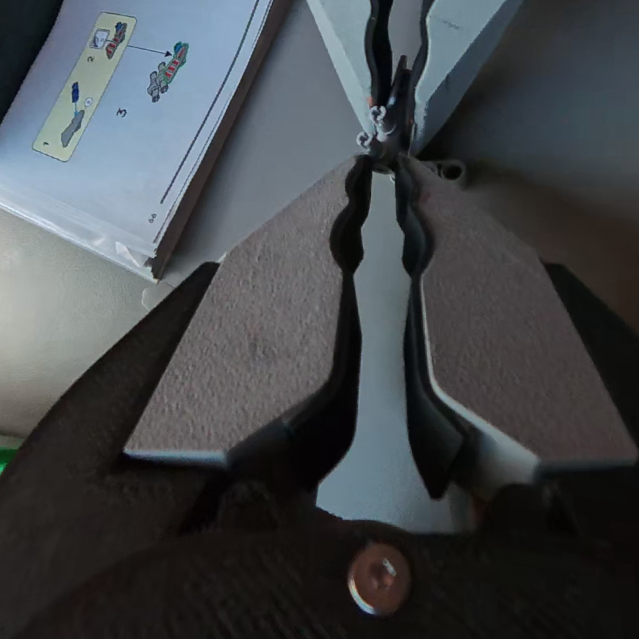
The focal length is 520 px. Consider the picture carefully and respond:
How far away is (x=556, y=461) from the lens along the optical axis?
0.066 meters

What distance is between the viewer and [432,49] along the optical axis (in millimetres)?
114

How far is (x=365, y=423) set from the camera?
0.156m

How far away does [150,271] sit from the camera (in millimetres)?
192

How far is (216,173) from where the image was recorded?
193mm

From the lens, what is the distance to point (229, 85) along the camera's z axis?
0.186m

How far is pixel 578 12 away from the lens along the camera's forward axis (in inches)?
5.35
